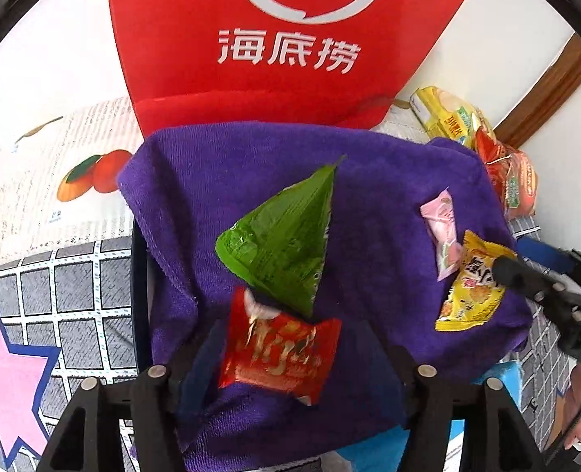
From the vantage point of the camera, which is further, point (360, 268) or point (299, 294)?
point (360, 268)

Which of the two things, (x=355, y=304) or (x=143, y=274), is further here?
(x=355, y=304)

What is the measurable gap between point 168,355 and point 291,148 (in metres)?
0.15

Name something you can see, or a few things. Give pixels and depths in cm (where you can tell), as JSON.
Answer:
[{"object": "green triangular packet", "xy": [284, 242], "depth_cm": 12.5}, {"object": "red bag", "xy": [280, 42], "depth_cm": 12.7}, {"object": "pink star", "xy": [6, 385]}, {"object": "patterned mat", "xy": [51, 279]}, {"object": "purple towel", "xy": [378, 226], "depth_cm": 19.1}, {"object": "red snack packet", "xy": [280, 357], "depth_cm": 11.6}]

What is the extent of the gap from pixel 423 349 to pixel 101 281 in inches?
9.35

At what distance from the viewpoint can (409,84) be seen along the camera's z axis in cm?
29.2

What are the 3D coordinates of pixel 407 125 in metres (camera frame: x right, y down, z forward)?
(0.152, -0.148, 0.282)

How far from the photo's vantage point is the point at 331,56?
0.463ft

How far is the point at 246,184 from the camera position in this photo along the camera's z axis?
0.17 m

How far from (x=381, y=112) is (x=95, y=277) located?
0.27 m

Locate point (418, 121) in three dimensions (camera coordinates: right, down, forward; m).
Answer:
(0.177, -0.164, 0.295)

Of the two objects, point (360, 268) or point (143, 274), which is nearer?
point (143, 274)

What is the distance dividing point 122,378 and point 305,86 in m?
0.24

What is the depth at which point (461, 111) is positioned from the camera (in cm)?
24.3

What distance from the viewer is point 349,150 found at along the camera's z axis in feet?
0.63

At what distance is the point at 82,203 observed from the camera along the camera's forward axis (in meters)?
0.15

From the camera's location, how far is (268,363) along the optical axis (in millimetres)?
114

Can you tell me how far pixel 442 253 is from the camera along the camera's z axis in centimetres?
18.3
